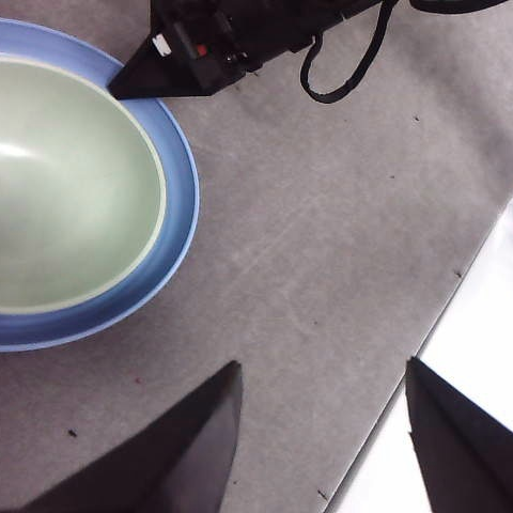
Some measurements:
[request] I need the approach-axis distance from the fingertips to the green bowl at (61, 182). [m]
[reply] Roughly 0.196 metres.
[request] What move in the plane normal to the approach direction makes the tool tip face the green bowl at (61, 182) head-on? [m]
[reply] Left 0.165 metres and up 0.008 metres.
